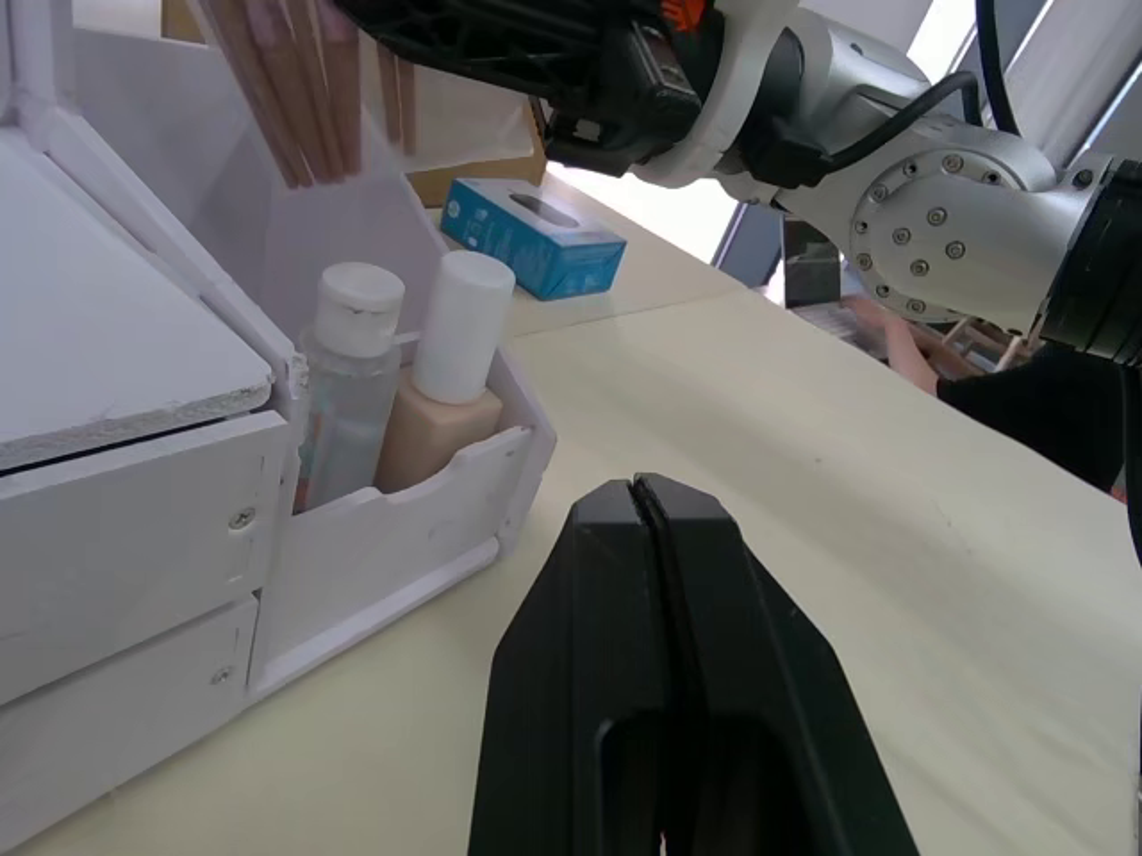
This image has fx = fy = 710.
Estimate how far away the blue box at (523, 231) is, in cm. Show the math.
True span: about 14.1 cm
Endpoints: (452, 187), (609, 286)
Span in the image = sqrt((609 - 452)^2 + (286 - 187)^2) = 186 px
Distance from the camera = focal length * true span / span in the image = 710 * 14.1 / 186 = 53.8 cm
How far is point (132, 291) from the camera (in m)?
0.151
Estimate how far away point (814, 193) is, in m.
0.247
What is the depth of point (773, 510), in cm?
38.5
